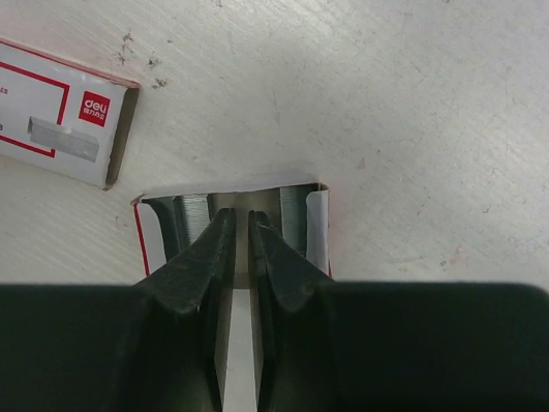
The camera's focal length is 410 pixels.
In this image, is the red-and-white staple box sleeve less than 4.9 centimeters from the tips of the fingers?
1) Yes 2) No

2) No

